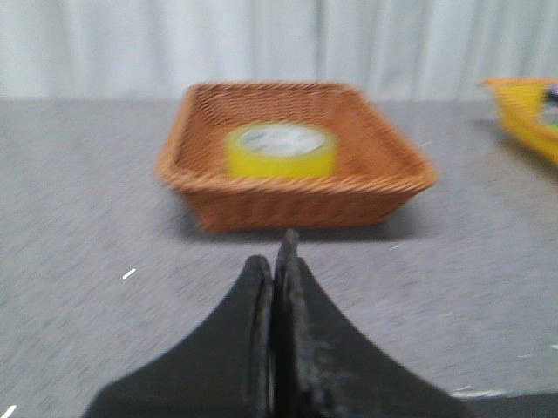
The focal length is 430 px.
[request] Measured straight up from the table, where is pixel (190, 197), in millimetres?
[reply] 51
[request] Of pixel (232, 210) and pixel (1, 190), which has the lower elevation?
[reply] pixel (1, 190)
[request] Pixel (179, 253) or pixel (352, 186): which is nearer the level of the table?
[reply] pixel (179, 253)
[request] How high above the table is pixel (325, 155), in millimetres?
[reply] 61
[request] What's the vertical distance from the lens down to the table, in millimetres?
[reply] 215
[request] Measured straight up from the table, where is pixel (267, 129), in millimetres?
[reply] 61
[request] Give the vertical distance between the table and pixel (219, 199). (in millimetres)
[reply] 49
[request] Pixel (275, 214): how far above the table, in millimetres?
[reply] 27
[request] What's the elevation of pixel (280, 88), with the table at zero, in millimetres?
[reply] 61
